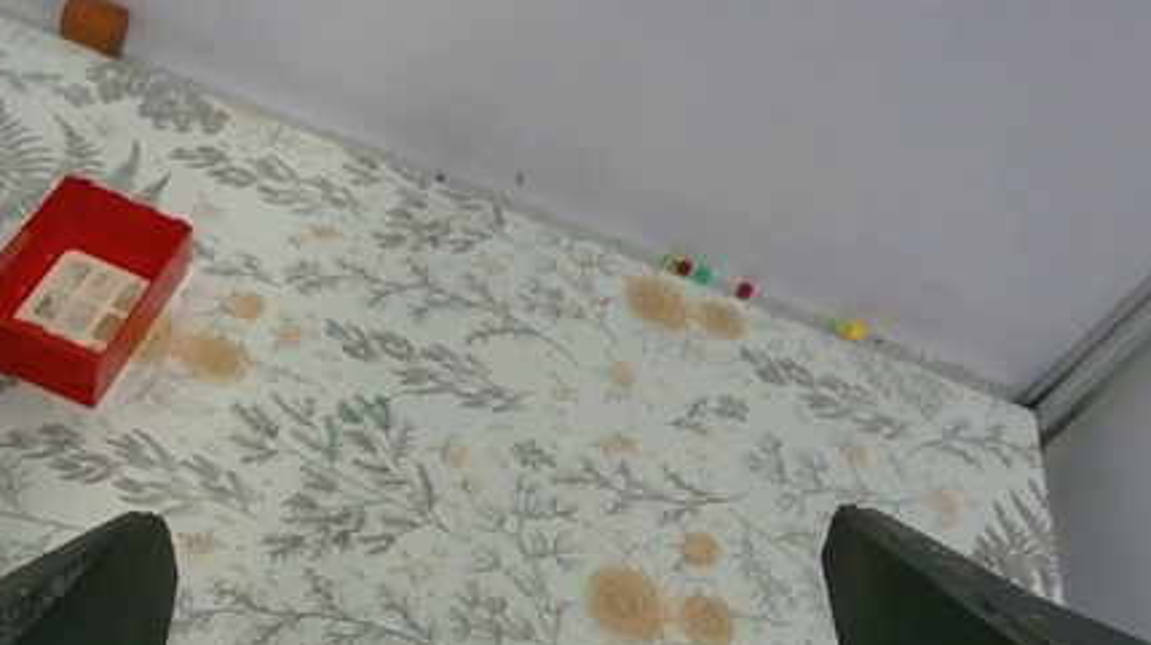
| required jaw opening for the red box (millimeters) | 74 |
